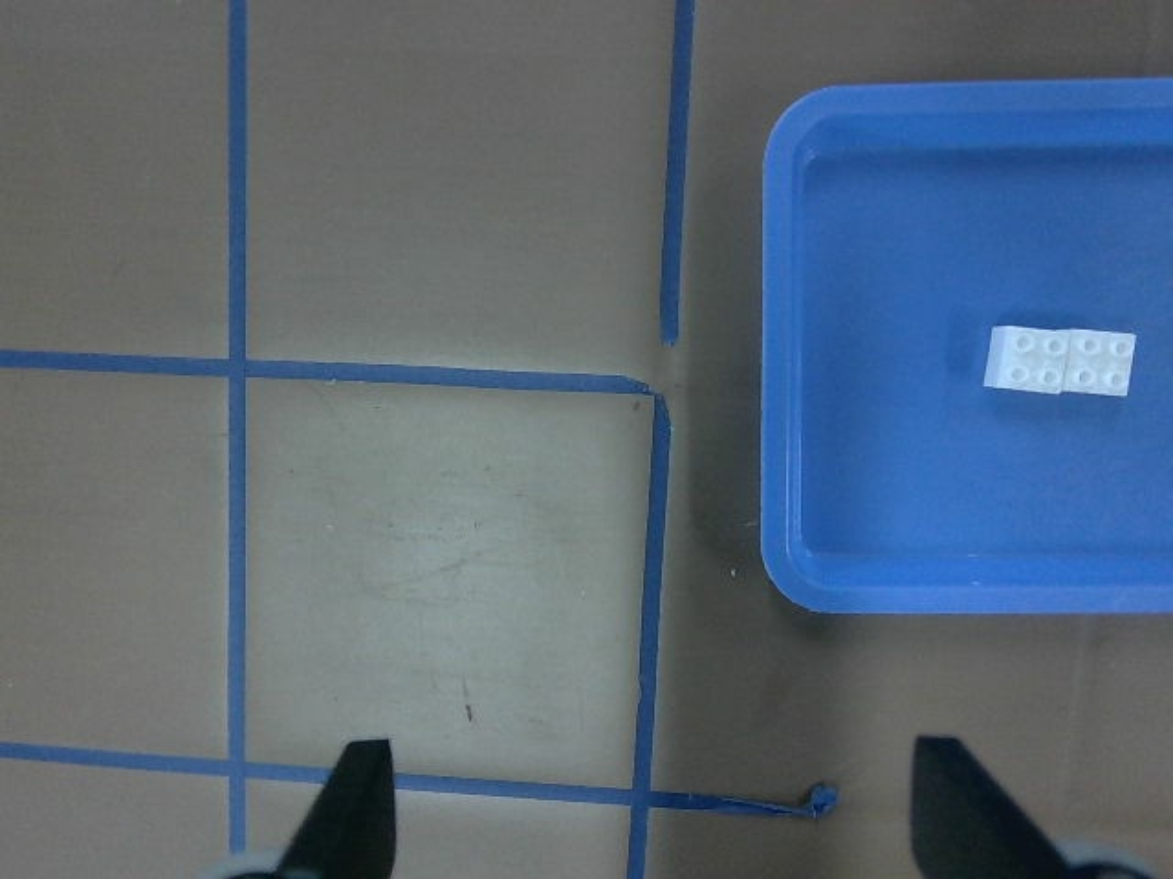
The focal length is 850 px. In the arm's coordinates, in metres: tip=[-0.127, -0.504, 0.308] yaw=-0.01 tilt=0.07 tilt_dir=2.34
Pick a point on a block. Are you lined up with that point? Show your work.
Block: at (1029, 358)
Spot straight below the gripper: (645, 507)
Error right in the picture ≈ 0.198 m
Error up in the picture ≈ 0.079 m
Picture right, in the arm's axes = (cos(yaw), sin(yaw)) = (cos(-0.01), sin(-0.01)) = (1.000, -0.010)
Picture up, in the arm's axes = (-sin(yaw), cos(yaw)) = (0.010, 1.000)
Move = error right × picture right + error up × picture up = 0.198 × (1.000, -0.010) + 0.079 × (0.010, 1.000) = (0.199, 0.077) m
New position = tip + move = (-0.127, -0.504) + (0.199, 0.077) = (0.072, -0.427) m
Distance to move = √(0.199² + 0.077²) = 0.213 m
Lined up (within 0.02 m)? 0.213 ≥ 0.02, so no
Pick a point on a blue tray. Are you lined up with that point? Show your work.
Blue tray: at (939, 215)
Spot straight below the gripper: (645, 507)
Error right in the picture ≈ 0.157 m
Error up in the picture ≈ 0.156 m
Picture right, in the arm's axes = (cos(yaw), sin(yaw)) = (cos(-0.01), sin(-0.01)) = (1.000, -0.010)
Picture up, in the arm's axes = (-sin(yaw), cos(yaw)) = (0.010, 1.000)
Move = error right × picture right + error up × picture up = 0.157 × (1.000, -0.010) + 0.156 × (0.010, 1.000) = (0.159, 0.154) m
New position = tip + move = (-0.127, -0.504) + (0.159, 0.154) = (0.032, -0.350) m
Distance to move = √(0.159² + 0.154²) = 0.221 m
Lined up (within 0.02 m)? 0.221 ≥ 0.02, so no
